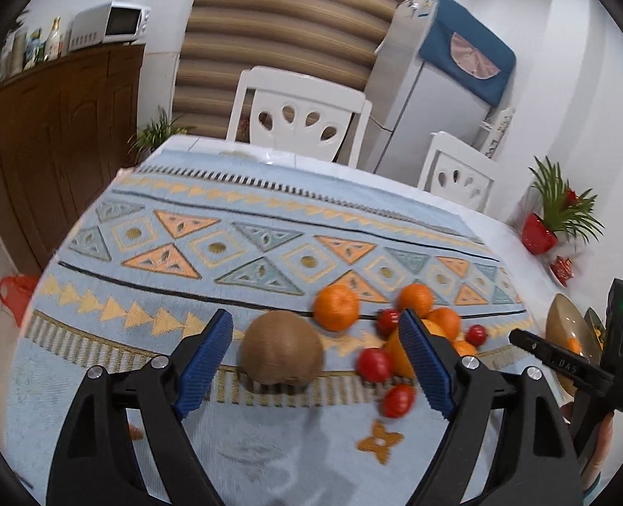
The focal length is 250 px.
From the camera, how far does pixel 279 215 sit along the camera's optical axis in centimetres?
31.4

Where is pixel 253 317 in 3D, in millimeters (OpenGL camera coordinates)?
(-50, -56, -209)

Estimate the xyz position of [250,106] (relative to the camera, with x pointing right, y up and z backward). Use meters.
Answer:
(-0.161, 0.384, -0.567)

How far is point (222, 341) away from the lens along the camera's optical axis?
101mm

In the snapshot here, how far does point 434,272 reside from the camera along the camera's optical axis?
333mm

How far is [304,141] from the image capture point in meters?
0.62

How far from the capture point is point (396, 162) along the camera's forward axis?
1142 mm

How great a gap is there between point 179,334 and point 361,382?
157 millimetres

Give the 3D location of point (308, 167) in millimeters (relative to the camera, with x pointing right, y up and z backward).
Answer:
(-6, 172, -483)

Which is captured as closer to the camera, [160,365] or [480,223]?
[160,365]

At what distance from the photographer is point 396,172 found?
3.855ft

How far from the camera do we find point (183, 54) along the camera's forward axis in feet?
3.61

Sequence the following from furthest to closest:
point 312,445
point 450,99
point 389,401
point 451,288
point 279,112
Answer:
point 450,99 > point 279,112 > point 451,288 > point 389,401 > point 312,445

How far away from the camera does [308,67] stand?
1.31 metres

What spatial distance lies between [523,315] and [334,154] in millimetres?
609

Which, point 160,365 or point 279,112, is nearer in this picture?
point 160,365

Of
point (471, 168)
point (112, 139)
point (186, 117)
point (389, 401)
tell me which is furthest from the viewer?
point (186, 117)

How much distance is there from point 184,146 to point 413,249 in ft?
1.50

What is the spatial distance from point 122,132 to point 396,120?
5.213 feet

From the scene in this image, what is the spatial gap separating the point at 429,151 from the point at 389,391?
26.69 inches

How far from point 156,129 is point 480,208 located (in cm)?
196.7

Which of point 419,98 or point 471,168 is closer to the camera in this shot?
point 471,168

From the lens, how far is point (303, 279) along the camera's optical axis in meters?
0.26
